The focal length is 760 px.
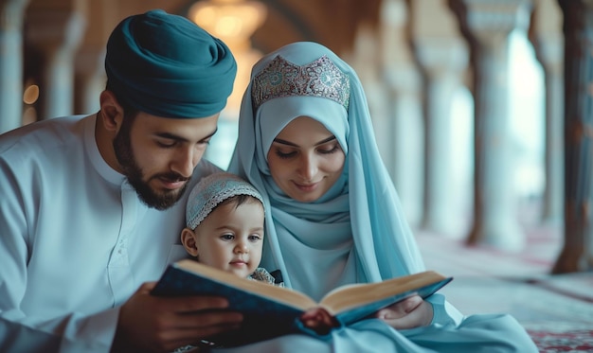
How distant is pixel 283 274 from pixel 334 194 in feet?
1.17

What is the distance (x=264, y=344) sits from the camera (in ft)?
6.36

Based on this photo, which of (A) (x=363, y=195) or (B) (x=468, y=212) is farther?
(B) (x=468, y=212)

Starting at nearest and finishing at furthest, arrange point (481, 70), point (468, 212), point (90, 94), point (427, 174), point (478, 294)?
point (478, 294), point (481, 70), point (427, 174), point (90, 94), point (468, 212)

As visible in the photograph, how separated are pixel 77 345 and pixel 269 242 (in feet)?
2.65

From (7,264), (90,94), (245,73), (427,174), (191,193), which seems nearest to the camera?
(7,264)

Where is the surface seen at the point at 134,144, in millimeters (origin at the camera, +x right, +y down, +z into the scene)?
(-477, -95, 2219)

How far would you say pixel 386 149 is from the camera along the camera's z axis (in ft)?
50.5

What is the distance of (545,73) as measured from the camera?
12516mm

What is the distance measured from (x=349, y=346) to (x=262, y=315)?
0.23 metres

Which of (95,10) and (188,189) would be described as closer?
(188,189)

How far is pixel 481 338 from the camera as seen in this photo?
203cm

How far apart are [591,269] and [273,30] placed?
18.9m

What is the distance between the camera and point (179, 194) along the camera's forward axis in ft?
7.56

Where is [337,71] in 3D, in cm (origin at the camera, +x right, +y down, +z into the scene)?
(15, -37, 269)

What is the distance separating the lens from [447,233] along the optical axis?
1259cm

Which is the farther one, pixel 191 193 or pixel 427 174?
pixel 427 174

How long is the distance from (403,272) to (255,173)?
618 millimetres

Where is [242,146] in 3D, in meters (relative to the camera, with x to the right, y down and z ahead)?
(-0.19, -0.11, 2.67)

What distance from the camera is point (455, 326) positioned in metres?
2.14

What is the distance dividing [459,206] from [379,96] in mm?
9042

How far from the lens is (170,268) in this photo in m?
1.73

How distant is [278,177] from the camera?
257cm
